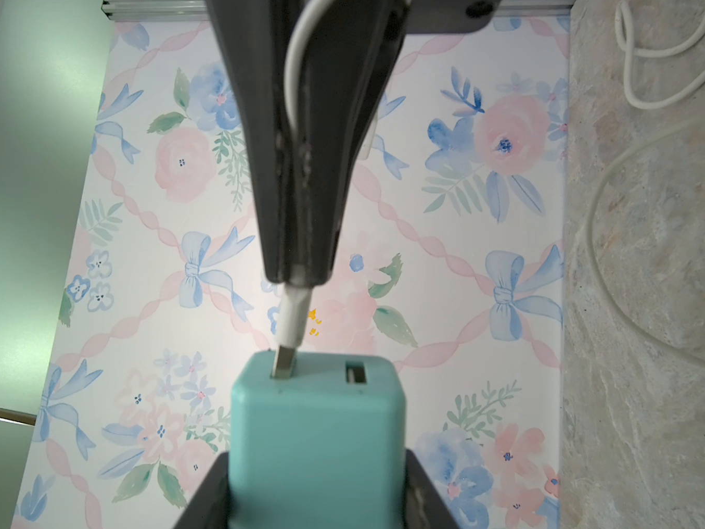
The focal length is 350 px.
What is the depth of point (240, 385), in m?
0.082
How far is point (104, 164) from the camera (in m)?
0.740
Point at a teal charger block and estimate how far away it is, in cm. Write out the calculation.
Position in the image: (315, 430)
Opposite edges: (228, 457), (405, 458)
Span in pixels = √((405 − 228)² + (458 − 457)²) = 177 px
Actual span ≈ 4.1 cm
Depth = focal length × actual span ÷ span in pixels = 350 × 4.1 ÷ 177 = 8.1 cm
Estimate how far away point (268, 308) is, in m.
0.648
